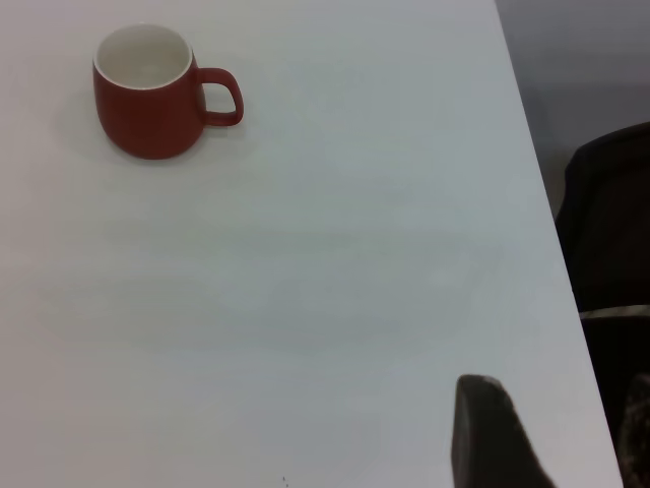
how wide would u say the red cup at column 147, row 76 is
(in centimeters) 9.9 cm
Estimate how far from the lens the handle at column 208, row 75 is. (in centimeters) 56.2 cm
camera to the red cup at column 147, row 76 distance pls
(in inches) 22.4 in
